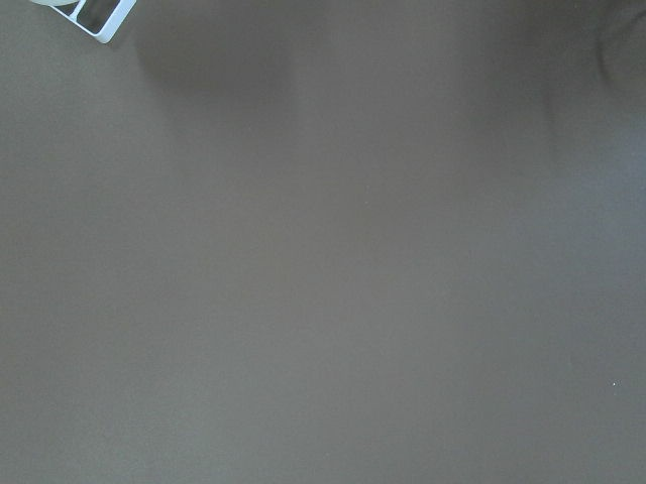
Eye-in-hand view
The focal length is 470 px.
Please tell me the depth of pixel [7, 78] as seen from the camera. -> 353 mm
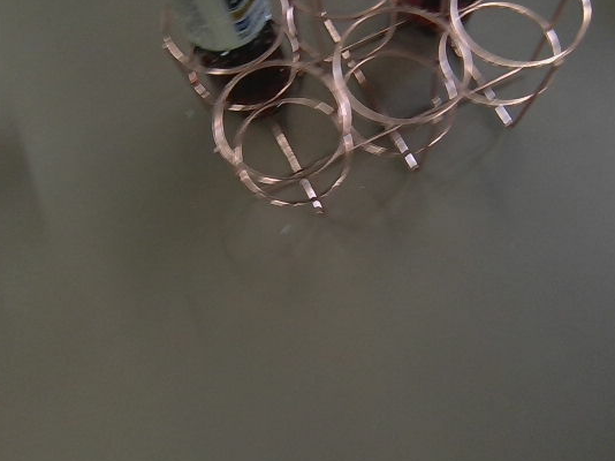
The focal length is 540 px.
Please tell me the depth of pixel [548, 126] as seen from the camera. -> 447 mm
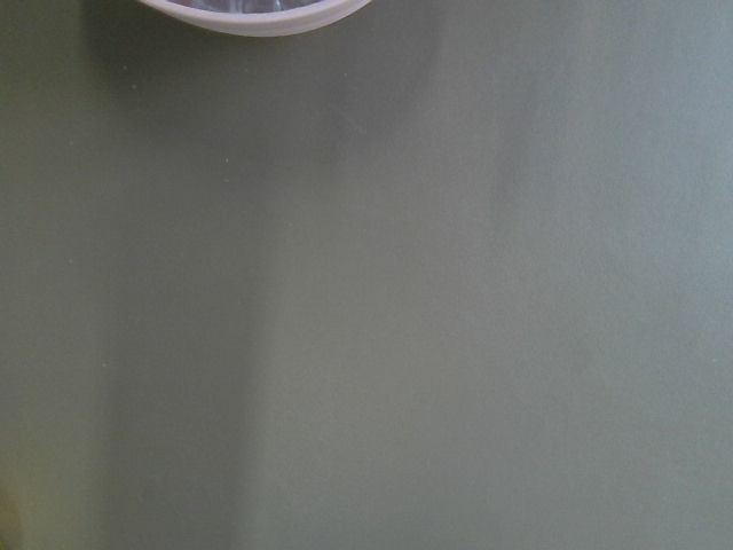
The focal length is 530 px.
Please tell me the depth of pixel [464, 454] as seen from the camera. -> 327 mm
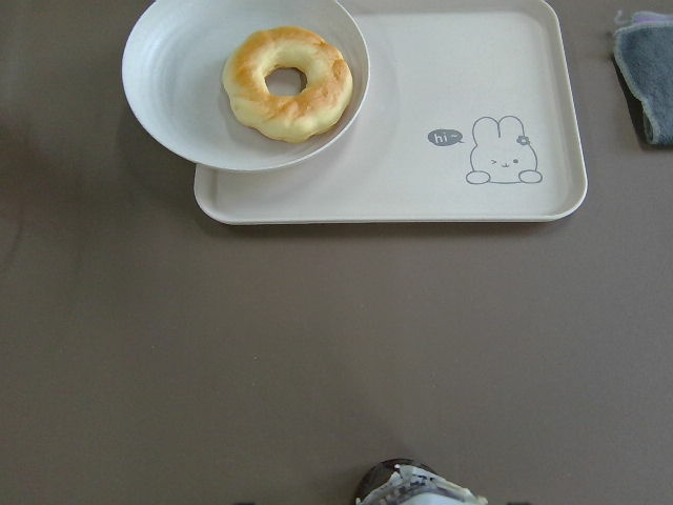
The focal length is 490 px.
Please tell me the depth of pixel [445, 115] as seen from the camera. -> 411 mm
